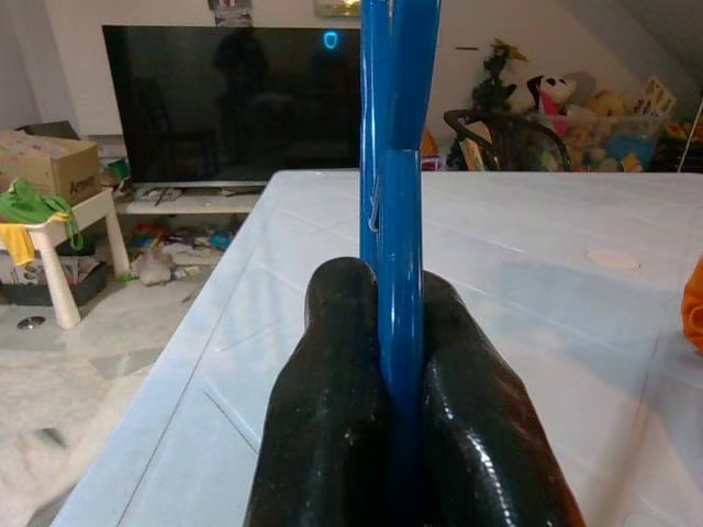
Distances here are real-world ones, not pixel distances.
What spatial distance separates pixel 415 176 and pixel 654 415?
24.6 centimetres

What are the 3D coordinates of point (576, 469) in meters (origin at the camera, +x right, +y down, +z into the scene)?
(0.102, 0.096, 0.206)

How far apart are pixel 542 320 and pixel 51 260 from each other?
5.401 feet

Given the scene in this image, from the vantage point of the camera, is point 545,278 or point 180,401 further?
point 545,278

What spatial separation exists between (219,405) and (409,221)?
20.8cm

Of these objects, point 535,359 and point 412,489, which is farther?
point 535,359

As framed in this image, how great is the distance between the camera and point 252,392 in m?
0.251

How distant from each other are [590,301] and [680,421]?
0.132m

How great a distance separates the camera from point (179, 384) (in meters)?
0.257

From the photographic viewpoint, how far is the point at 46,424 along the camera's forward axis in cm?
118.9

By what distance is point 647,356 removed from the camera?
0.290 meters

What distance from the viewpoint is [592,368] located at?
278 millimetres

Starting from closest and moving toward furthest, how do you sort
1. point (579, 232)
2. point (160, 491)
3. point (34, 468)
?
point (160, 491) → point (579, 232) → point (34, 468)

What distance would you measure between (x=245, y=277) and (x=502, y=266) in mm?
233

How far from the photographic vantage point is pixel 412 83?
7.0cm

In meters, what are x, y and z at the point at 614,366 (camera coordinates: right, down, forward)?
(0.163, 0.066, 0.281)

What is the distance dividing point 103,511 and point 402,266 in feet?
0.624

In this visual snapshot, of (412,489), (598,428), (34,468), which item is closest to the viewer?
(412,489)

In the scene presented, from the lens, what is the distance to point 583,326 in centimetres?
32.2

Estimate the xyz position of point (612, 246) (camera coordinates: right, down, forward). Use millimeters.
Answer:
(271, -15, 471)

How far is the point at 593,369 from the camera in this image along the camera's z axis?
277mm

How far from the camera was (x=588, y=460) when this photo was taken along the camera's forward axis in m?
0.211

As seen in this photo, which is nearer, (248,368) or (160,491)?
(160,491)
